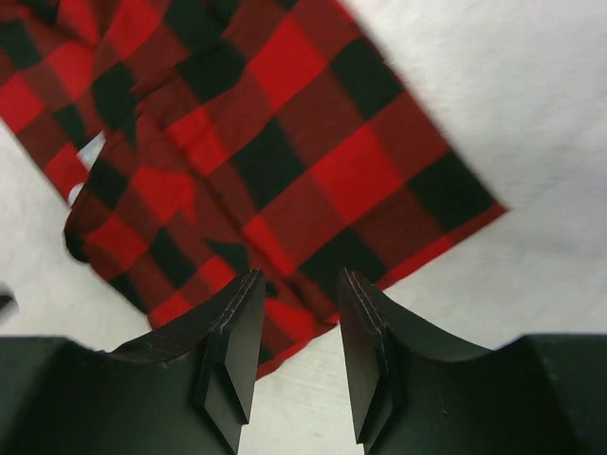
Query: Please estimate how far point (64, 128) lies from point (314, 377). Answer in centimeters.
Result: Just about 28.6 centimetres.
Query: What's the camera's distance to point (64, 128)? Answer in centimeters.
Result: Maybe 30.7 centimetres.
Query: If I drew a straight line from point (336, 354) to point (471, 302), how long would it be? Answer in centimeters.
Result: approx 10.1 centimetres
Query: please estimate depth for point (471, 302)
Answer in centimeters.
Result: Roughly 23.1 centimetres from the viewpoint.
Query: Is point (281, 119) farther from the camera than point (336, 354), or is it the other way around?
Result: It's point (336, 354).
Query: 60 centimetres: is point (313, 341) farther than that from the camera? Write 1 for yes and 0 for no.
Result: 0
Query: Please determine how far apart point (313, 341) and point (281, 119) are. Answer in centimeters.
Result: It's about 15.9 centimetres.
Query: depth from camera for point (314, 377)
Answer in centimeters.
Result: 28.2 centimetres, roughly.
